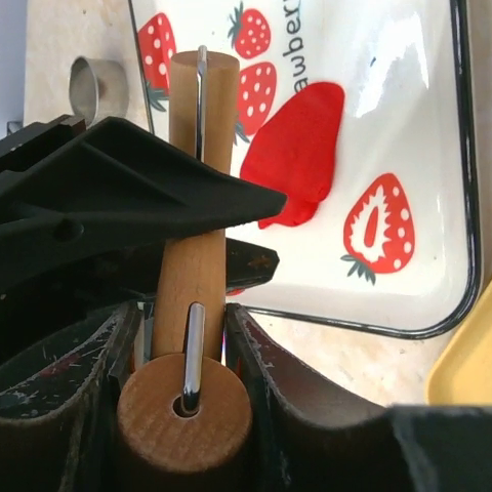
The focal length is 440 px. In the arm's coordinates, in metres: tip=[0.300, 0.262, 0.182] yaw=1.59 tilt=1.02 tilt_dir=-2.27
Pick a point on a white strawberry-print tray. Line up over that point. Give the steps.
White strawberry-print tray: at (378, 274)
Spot straight below the gripper: (412, 236)
Error right in the image ≈ -0.018 m
Error up in the image ≈ -0.028 m
Image right, in the arm's axes = (cos(yaw), sin(yaw)) = (cos(1.59), sin(1.59)) = (-0.019, 1.000)
Image up, in the arm's axes = (-sin(yaw), cos(yaw)) = (-1.000, -0.019)
Move = error right × image right + error up × image up = -0.018 × (-0.019, 1.000) + (-0.028) × (-1.000, -0.019) = (0.028, -0.017) m
Target = tip + move = (0.300, 0.262) + (0.028, -0.017) = (0.328, 0.245) m
Length of the move = √(0.028² + (-0.017)²) = 0.033 m
Lined up before moving (within 0.02 m)? 0.033 ≥ 0.02, so no
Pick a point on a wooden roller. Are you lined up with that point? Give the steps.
Wooden roller: at (194, 258)
Spot straight below the gripper: (412, 236)
Error right in the image ≈ 0.000 m
Error up in the image ≈ 0.018 m (measured parallel to the ground, though from here the point appears below the landing spot)
Image right, in the arm's axes = (cos(yaw), sin(yaw)) = (cos(1.59), sin(1.59)) = (-0.019, 1.000)
Image up, in the arm's axes = (-sin(yaw), cos(yaw)) = (-1.000, -0.019)
Move = error right × image right + error up × image up = 0.000 × (-0.019, 1.000) + 0.018 × (-1.000, -0.019) = (-0.018, 0.000) m
Target = tip + move = (0.300, 0.262) + (-0.018, 0.000) = (0.282, 0.262) m
Length of the move = √((-0.018)² + 0.000²) = 0.018 m
Lined up (within 0.02 m)? 0.018 < 0.02, so yes
